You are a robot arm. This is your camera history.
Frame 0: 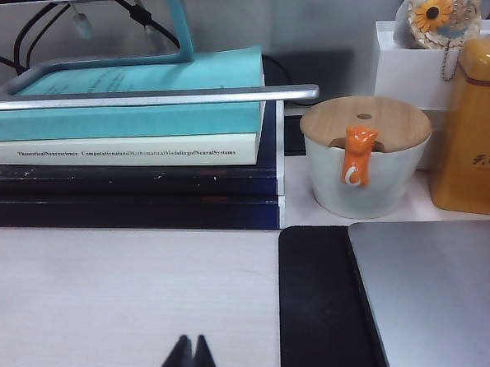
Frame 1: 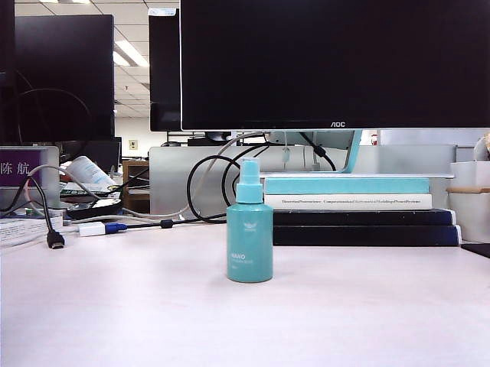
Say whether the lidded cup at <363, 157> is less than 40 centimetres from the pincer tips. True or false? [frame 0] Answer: True.
